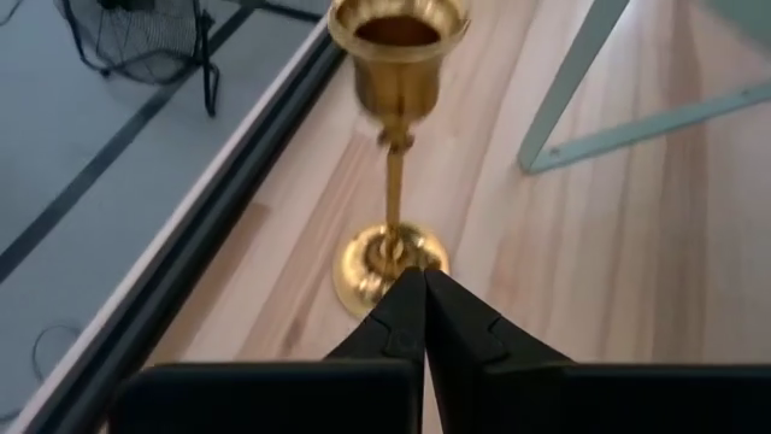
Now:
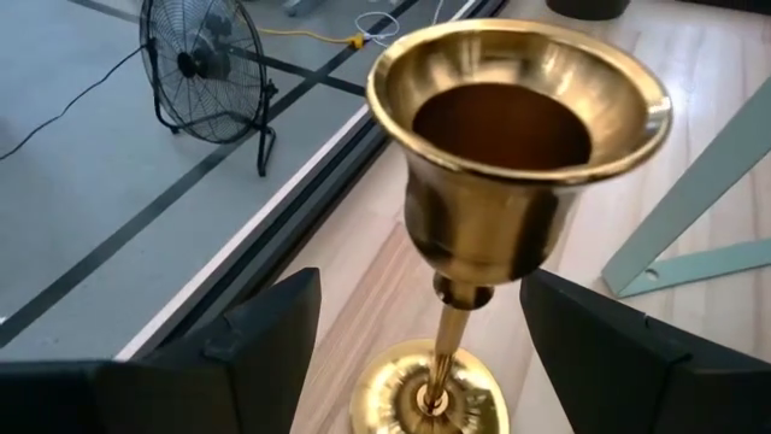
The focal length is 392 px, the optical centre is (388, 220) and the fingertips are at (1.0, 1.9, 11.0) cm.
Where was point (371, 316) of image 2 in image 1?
[340, 208]
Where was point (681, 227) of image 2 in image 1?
[561, 110]
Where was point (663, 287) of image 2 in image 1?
[562, 163]
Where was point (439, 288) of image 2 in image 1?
[381, 141]
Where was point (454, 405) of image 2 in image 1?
[408, 253]
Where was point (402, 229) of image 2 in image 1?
[358, 136]
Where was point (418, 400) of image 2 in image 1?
[381, 252]
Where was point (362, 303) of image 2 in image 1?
[331, 200]
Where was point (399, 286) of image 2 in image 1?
[361, 182]
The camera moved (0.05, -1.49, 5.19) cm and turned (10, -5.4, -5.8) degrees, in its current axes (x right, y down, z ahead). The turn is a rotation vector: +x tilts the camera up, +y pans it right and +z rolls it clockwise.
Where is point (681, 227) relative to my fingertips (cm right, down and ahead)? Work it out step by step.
Same point in image 1: (561, 110)
Lens distortion: small
Corrected for the turn = (561, 110) rotated by (-10, 5.4, 5.8) degrees = (608, 198)
Shift in x = 608 - 681 = -73 px
Pixels from centre = 608 - 388 = 220 px
Depth = (focal length * move right - pixels from centre * move ahead) / shift = (392 * 0.05 - 220 * 5.19) / (-73) = (19.6 - 1141.8) / (-73) = -1122.2 / (-73) = 15.4 cm
Right of the camera ~ 11.7 cm
Down from the camera ~ 0.2 cm
From the fingertips = (right, down, depth) - fingertips = (11.7, 0.2, 15.4) - (1.0, 1.9, 11.0) = (10.7, -1.7, 4.4) cm
Between the fingers? no
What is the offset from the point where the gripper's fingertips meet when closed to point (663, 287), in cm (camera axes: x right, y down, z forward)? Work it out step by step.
Same point in image 1: (562, 163)
Lens distortion: small
Corrected for the turn = (562, 163) rotated by (-10, 5.4, 5.8) degrees = (609, 251)
Shift in x = 609 - 663 = -54 px
Pixels from centre = 609 - 388 = 221 px
Depth = (focal length * move right - pixels from centre * move ahead) / shift = (392 * 0.05 - 221 * 5.19) / (-54) = (19.6 - 1146.99) / (-54) = -1127.39 / (-54) = 20.9 cm
Right of the camera = (x - centre x) * depth / focal length = (663 - 388) * 20.9 / 392 = 14.7 cm
Down from the camera = (y - centre y) * depth / focal length = (287 - 220) * 20.9 / 392 = 3.6 cm
From the fingertips = (right, down, depth) - fingertips = (14.7, 3.6, 20.9) - (1.0, 1.9, 11.0) = (13.7, 1.7, 9.9) cm
Between the fingers? no
